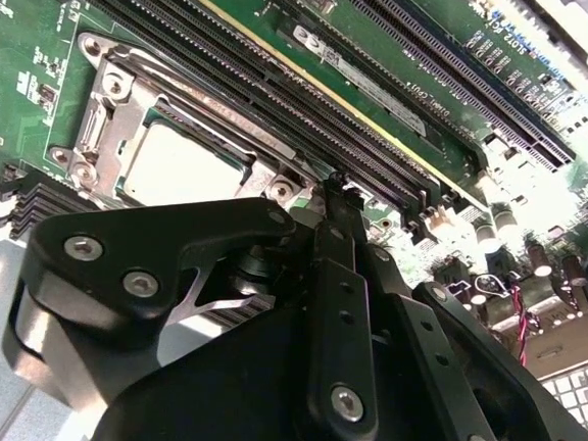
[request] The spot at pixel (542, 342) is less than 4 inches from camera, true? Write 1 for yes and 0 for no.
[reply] 0
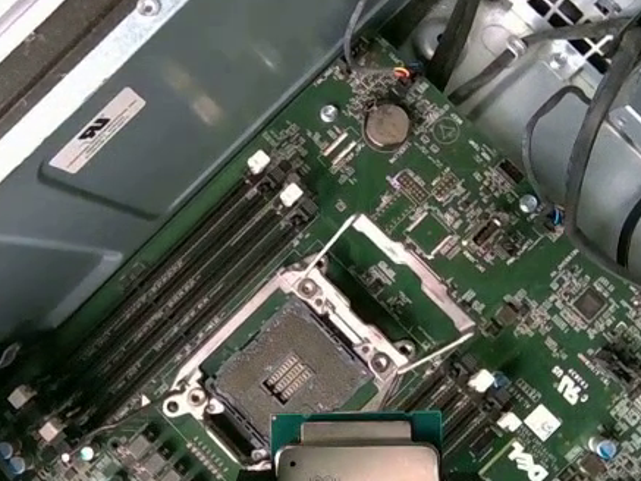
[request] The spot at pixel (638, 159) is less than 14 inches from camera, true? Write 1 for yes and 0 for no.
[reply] 1
